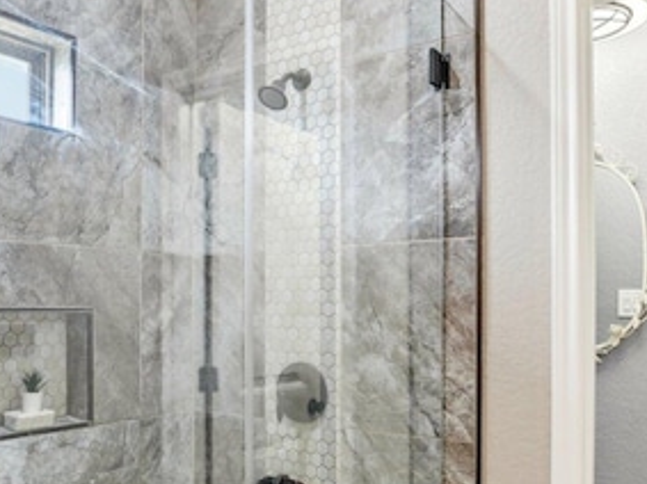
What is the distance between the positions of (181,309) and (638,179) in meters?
1.78

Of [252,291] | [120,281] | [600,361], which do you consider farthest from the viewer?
[600,361]

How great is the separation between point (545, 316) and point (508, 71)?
0.59 metres

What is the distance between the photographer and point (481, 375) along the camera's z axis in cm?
166

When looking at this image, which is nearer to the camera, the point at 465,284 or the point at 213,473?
the point at 213,473

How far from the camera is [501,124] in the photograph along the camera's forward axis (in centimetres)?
169

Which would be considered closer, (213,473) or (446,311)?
(213,473)

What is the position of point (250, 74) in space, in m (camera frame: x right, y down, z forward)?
(-0.14, -0.32, 1.38)

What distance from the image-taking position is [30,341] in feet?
5.04

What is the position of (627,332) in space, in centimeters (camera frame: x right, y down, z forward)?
(109, 33, 242)

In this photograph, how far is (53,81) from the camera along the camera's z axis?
5.36 feet

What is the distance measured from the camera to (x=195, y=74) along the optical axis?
1522 millimetres

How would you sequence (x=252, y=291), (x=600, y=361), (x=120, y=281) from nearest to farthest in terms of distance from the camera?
(x=252, y=291) → (x=120, y=281) → (x=600, y=361)

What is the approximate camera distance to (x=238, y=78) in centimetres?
140

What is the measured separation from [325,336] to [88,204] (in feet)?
2.13

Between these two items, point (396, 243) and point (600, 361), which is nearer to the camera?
point (396, 243)

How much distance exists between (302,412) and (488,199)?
28.0 inches

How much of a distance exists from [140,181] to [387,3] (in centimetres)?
70

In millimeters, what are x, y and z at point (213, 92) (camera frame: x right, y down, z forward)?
(-227, -303, 1472)

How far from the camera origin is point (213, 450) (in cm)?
143

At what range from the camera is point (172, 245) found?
5.08 feet

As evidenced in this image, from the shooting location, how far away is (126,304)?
1606mm

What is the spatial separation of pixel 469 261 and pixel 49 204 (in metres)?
0.99
